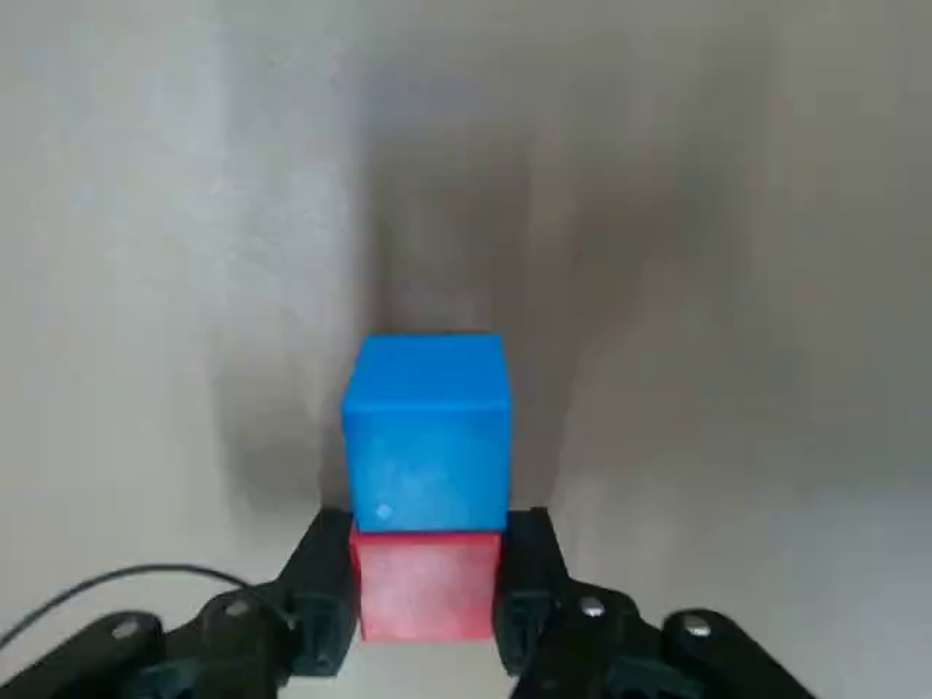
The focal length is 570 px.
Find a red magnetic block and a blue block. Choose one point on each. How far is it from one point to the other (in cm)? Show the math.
Red magnetic block: pixel (425, 583), depth ≈ 12.3 cm
Blue block: pixel (428, 396), depth ≈ 11.4 cm
Gap across the image ≈ 4.2 cm
Depth gap = 12.3 − 11.4 = 0.9 cm
Total distance = √(gap across the image² + depth gap²) = √(4.2² + 0.9²) = 4.3 cm
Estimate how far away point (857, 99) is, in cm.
14.1
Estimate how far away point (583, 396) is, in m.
0.163
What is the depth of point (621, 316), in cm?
15.6
